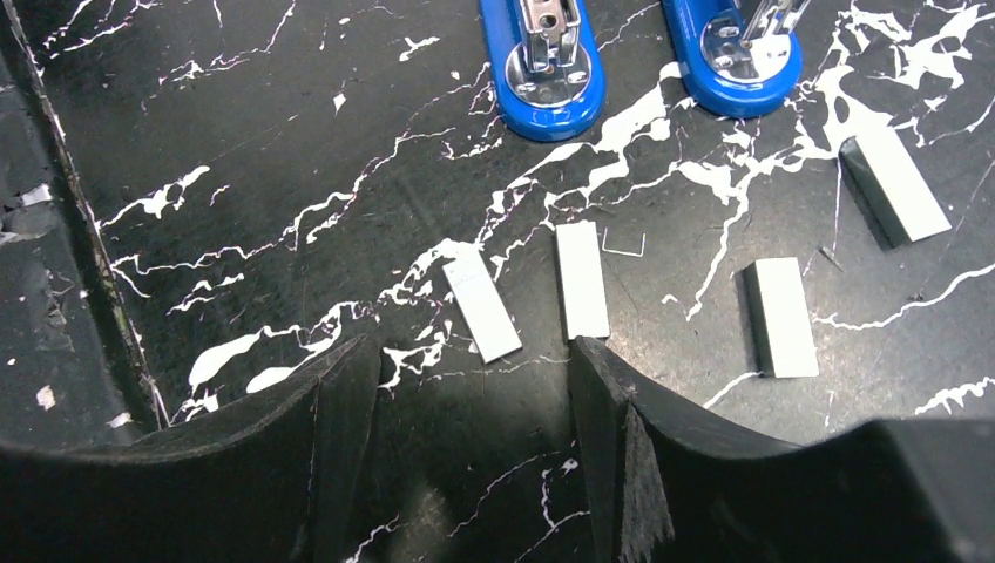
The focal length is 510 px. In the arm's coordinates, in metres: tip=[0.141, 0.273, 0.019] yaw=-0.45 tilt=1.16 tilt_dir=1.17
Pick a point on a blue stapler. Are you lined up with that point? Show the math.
Blue stapler: pixel (547, 73)
Spot straight below the gripper: (472, 347)
Offset right in the image ≈ 0.025 m
Offset up in the image ≈ 0.089 m
Image right, in the arm's axes = (cos(yaw), sin(yaw)) = (cos(-0.45), sin(-0.45)) = (0.900, -0.435)
Image up, in the arm's axes = (-sin(yaw), cos(yaw)) = (0.435, 0.900)
Move = offset right · image right + offset up · image up = 0.025 · (0.900, -0.435) + 0.089 · (0.435, 0.900) = (0.061, 0.069) m
New position = tip + move = (0.141, 0.273) + (0.061, 0.069) = (0.202, 0.342) m
Distance to move = √(0.061² + 0.069²) = 0.092 m
Lined up (within 0.02 m)? 0.092 ≥ 0.02, so no
